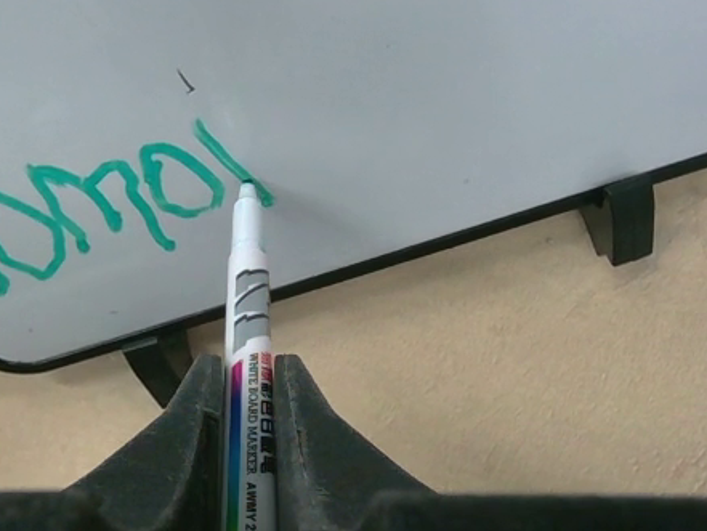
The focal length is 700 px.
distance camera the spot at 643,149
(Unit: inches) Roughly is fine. Estimated at 9in.
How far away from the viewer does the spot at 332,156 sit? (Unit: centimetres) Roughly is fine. The depth is 20cm.
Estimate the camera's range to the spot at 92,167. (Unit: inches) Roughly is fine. Around 7in.
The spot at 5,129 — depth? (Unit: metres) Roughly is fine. Around 0.17m.
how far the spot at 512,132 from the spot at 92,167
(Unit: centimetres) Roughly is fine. Estimated: 12cm.
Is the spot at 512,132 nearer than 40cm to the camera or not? Yes
